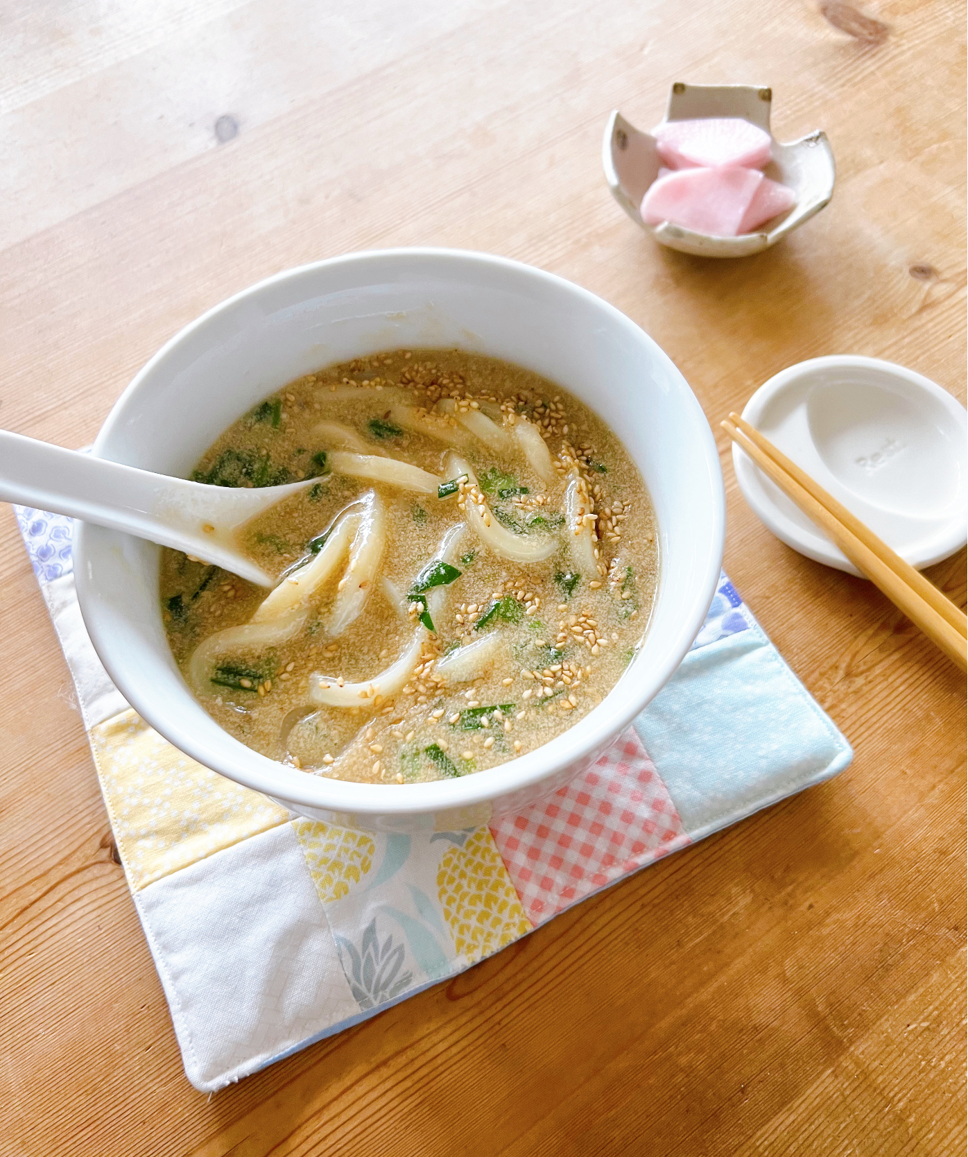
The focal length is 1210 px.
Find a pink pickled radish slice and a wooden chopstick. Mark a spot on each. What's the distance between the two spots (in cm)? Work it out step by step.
Pink pickled radish slice: pixel (702, 199), depth ≈ 47.6 cm
Wooden chopstick: pixel (860, 529), depth ≈ 41.8 cm
Gap in the image plane ≈ 13.9 cm
Depth gap = 47.6 − 41.8 = 5.8 cm
Distance = √(gap in the image plane² + depth gap²) = √(13.9² + 5.8²) = 15.1 cm
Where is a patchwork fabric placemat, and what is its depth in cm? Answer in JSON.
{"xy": [385, 895], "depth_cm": 37.8}
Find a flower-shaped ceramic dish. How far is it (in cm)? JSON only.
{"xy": [703, 104], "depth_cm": 49.6}
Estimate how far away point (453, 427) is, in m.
0.406
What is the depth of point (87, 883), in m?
0.392
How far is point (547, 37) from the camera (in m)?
0.536
